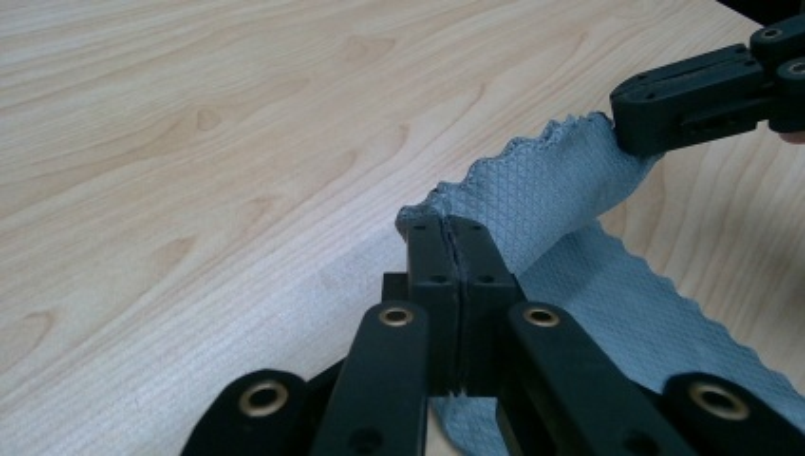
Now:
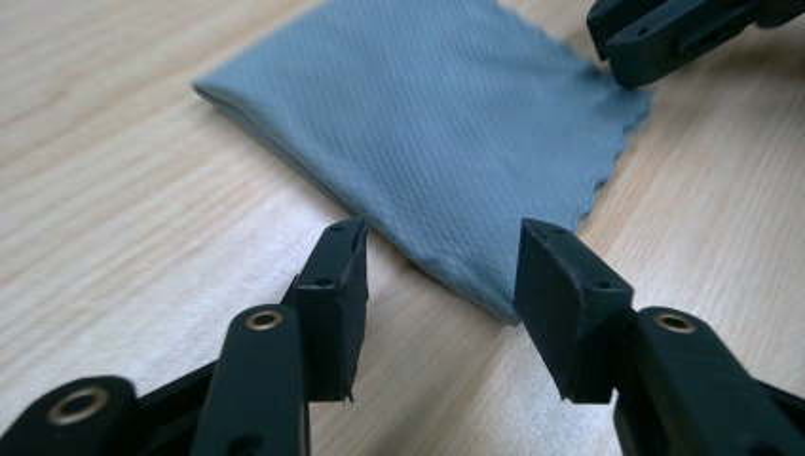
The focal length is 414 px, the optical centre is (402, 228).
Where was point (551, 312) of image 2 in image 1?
on the gripper
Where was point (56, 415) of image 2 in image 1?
on the gripper
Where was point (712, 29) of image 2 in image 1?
moved
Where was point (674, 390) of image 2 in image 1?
on the gripper
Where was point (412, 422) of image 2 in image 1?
out of view
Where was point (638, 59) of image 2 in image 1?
moved
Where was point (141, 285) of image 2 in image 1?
out of view
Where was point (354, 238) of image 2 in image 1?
on the gripper
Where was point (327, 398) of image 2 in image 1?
on the gripper
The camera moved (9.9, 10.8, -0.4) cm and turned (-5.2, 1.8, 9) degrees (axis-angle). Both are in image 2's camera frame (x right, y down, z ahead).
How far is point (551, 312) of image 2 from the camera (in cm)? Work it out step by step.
Match in image 1: it moves with the camera, so can't triangulate
Depth by eye ~ 7.8 cm
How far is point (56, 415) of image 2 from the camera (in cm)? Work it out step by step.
Match in image 1: it moves with the camera, so can't triangulate
Depth by eye ~ 5.0 cm
